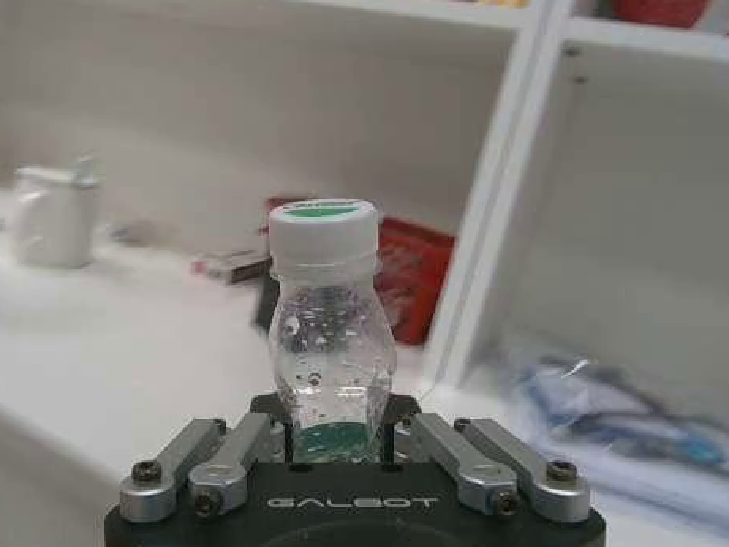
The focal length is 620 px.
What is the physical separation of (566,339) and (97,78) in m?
0.83

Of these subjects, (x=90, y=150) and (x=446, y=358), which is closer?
(x=446, y=358)

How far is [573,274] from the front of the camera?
0.77 meters

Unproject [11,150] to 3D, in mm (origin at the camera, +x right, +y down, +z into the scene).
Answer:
(-656, -229, 1086)

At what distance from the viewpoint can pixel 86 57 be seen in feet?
3.28

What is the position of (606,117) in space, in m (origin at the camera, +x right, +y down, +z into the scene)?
(0.277, -0.180, 0.738)

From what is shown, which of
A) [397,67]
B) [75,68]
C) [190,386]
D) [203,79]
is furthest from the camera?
[75,68]

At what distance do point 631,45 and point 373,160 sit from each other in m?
0.39

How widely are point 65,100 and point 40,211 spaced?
1.642 ft

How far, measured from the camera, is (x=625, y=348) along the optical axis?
0.76 metres

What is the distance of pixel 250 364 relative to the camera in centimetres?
53.8

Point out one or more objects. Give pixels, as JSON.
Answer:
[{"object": "small bottle", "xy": [331, 332]}]

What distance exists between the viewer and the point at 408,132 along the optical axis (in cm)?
82.1

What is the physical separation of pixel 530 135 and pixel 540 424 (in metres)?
0.24

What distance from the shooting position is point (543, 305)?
78.7 centimetres

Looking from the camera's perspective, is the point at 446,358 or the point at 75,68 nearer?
the point at 446,358

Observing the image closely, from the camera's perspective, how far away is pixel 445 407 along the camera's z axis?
555mm

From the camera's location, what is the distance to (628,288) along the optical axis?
29.53 inches
